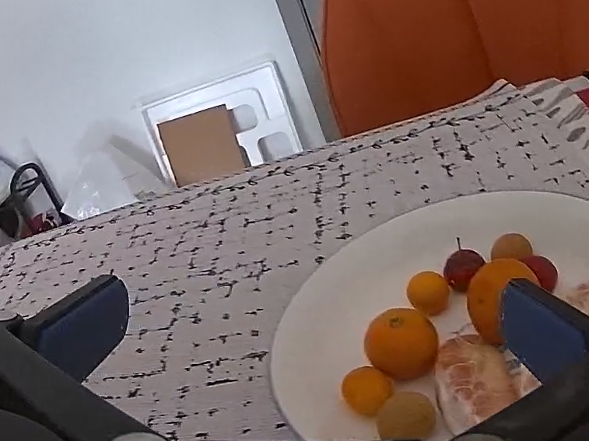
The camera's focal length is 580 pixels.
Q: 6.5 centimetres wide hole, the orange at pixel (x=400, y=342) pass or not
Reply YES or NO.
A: YES
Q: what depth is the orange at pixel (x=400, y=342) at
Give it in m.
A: 0.272 metres
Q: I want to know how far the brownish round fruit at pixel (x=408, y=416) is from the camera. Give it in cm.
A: 23.9 centimetres
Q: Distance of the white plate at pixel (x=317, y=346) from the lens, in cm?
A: 30.2 centimetres
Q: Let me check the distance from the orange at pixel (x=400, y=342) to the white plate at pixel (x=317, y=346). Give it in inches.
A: 2.0 inches
